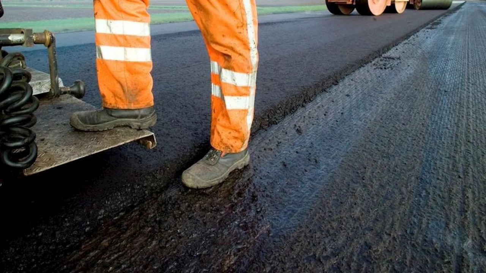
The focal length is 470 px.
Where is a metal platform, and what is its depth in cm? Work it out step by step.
Pixel: (69, 138)
Edges: (37, 121), (154, 146)
Span in pixels = √((154 - 37)² + (146 - 121)²) = 120 px
Actual span ≈ 41.1 cm
Distance = focal length · actual span / span in pixels = 470 · 41.1 / 120 = 161.0 cm
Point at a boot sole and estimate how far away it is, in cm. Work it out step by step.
Pixel: (115, 124)
Edges: (71, 126), (156, 122)
Span in pixels = √((156 - 71)² + (126 - 122)²) = 85 px
Actual span ≈ 30.1 cm
Distance = focal length · actual span / span in pixels = 470 · 30.1 / 85 = 166.4 cm
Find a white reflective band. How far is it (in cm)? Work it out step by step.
Pixel: (123, 53)
Edges: (96, 52), (151, 55)
Span in pixels = √((151 - 96)² + (55 - 52)²) = 55 px
Actual span ≈ 18.7 cm
Distance = focal length · actual span / span in pixels = 470 · 18.7 / 55 = 159.8 cm
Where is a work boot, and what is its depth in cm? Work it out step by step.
Pixel: (113, 118)
Edges: (69, 121), (156, 116)
Span in pixels = √((156 - 69)² + (121 - 116)²) = 87 px
Actual span ≈ 30.7 cm
Distance = focal length · actual span / span in pixels = 470 · 30.7 / 87 = 165.9 cm
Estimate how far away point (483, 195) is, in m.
1.549
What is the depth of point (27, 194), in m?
1.506
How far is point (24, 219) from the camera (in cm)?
140.4
